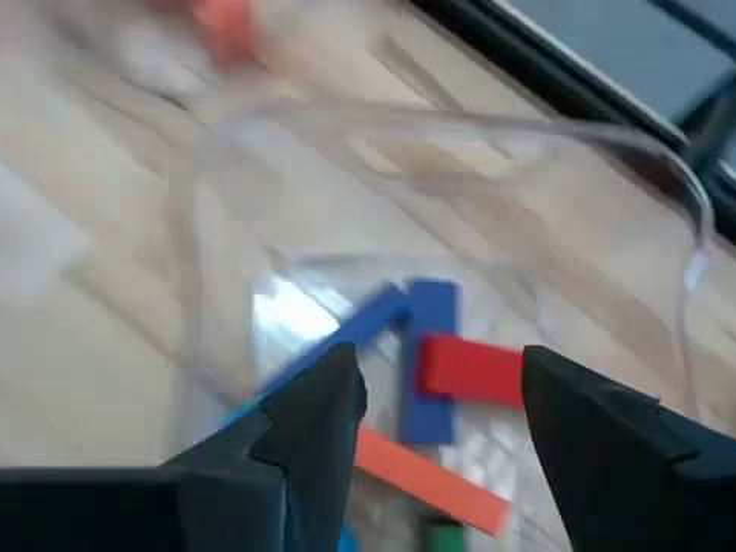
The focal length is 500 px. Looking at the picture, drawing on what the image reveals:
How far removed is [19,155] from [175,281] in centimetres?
10.3

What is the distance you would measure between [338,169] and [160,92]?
0.340 feet

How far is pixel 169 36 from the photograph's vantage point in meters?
0.282

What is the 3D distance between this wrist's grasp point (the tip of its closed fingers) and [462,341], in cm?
11.2

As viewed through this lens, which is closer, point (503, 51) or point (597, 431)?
point (597, 431)

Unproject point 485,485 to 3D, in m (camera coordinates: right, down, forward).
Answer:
(0.053, 0.095, 0.223)

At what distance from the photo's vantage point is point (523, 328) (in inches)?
9.95

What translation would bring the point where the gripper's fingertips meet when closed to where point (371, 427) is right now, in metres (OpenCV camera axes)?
(-0.015, 0.050, 0.121)

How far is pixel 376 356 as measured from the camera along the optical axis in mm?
238

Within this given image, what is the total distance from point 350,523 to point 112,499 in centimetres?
19.9

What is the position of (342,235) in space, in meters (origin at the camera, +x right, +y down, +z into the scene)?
(-0.013, -0.021, 0.259)

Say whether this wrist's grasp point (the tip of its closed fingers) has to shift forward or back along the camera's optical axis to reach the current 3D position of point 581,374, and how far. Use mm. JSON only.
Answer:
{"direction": "back", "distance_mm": 23}

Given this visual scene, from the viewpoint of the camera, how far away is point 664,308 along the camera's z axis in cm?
26.3

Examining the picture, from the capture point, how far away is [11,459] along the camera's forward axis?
21.6cm

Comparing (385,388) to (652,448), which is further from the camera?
(385,388)

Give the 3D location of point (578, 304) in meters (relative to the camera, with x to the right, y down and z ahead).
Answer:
(0.112, 0.015, 0.260)

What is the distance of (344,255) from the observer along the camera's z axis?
0.839 ft

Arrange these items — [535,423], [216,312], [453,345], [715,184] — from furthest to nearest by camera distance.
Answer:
[715,184] > [216,312] > [453,345] > [535,423]

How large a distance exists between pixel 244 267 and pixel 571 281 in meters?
0.170

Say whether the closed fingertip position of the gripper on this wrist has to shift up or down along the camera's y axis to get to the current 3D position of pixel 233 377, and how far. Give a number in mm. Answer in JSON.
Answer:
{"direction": "down", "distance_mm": 28}

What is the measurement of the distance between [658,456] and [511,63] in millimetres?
282

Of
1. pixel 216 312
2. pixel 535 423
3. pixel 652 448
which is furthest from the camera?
pixel 216 312

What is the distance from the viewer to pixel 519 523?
0.223 metres

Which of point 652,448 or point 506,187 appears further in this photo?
point 506,187

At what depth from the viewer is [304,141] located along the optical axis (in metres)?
0.273

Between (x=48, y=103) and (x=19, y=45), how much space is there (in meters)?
0.039

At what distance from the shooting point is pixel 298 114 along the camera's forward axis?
27.7cm
